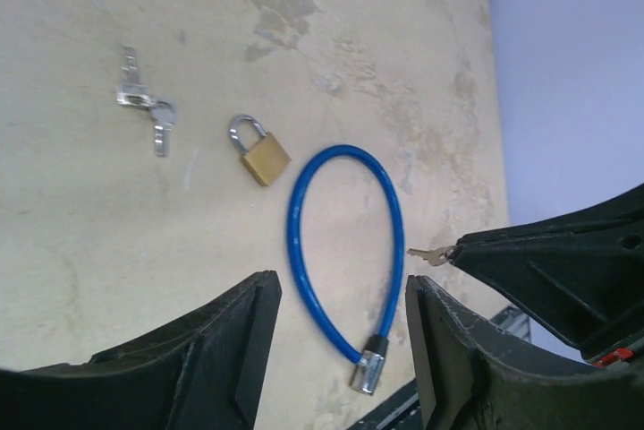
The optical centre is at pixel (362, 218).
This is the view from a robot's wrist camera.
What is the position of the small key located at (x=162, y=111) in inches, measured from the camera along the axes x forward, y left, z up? (10.6, 5.6, 3.0)
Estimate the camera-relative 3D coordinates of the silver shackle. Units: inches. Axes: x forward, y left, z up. (12.5, 3.9, 3.3)
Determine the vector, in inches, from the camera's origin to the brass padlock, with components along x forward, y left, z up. (12.6, 3.2, 1.9)
